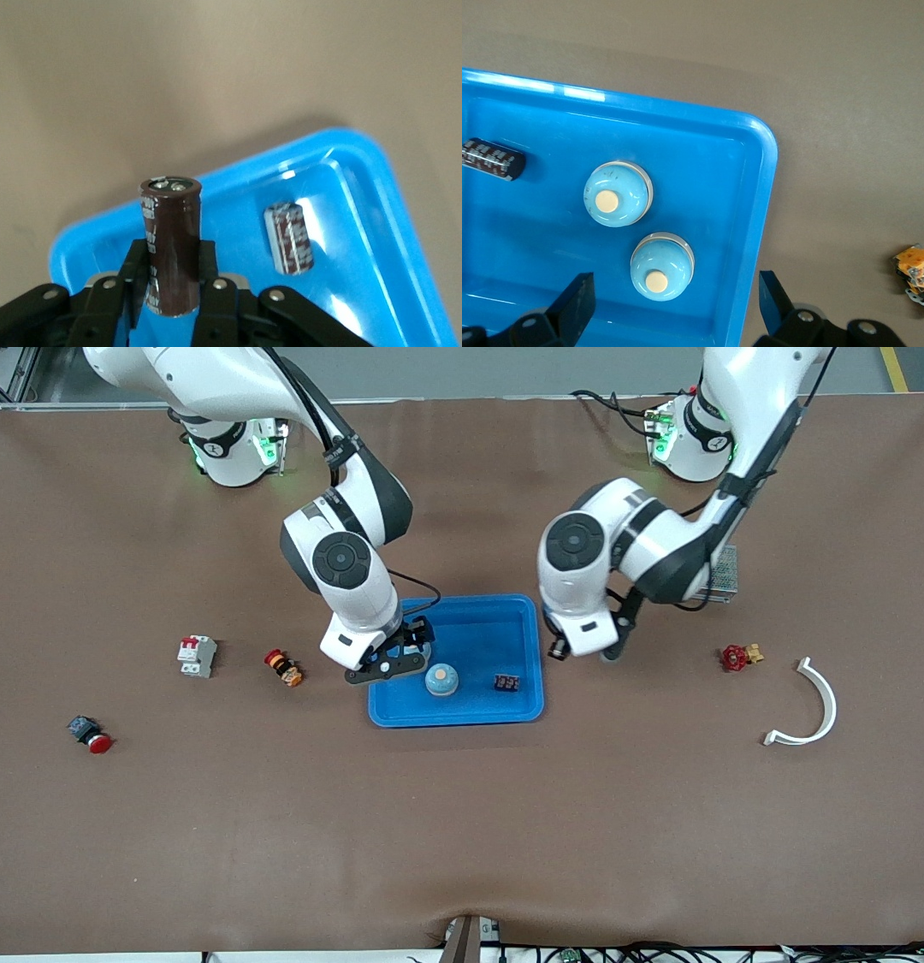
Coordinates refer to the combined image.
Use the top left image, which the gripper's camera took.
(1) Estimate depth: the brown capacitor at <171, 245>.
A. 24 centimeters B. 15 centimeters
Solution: B
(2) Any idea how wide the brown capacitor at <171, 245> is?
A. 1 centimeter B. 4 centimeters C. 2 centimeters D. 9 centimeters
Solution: C
